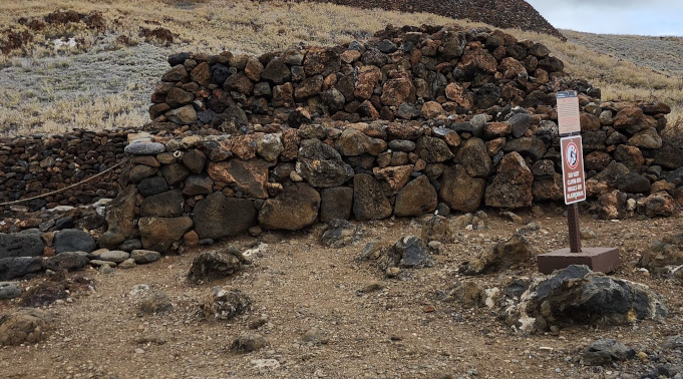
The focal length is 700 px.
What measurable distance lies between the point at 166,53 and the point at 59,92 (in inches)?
167

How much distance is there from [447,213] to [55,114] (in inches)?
436

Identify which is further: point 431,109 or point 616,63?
point 616,63

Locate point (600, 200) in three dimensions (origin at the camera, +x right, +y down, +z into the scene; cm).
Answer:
(303, 12, 823)

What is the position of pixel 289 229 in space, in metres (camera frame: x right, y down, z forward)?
(-0.62, 0.46, 8.41)

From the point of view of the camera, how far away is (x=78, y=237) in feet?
26.8

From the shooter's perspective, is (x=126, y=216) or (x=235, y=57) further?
(x=235, y=57)

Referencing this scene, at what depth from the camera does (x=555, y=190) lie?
28.1 feet

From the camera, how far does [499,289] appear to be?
5738 millimetres

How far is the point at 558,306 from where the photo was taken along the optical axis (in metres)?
5.07

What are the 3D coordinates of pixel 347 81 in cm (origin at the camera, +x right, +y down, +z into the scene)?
(10, -177, 1142)

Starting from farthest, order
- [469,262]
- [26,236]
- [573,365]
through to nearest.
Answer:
[26,236], [469,262], [573,365]

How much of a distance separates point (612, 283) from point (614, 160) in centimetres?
413

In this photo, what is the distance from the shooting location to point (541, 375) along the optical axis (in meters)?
4.35

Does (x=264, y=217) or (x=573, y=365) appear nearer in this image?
(x=573, y=365)

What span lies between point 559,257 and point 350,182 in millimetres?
3365

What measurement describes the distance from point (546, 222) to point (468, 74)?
422cm

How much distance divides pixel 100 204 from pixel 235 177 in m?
1.91

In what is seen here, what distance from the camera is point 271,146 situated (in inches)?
333

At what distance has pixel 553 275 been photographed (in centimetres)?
547

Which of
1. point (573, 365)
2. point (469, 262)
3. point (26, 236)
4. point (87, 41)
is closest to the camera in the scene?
point (573, 365)

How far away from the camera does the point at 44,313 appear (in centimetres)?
638

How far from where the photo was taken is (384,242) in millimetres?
7538
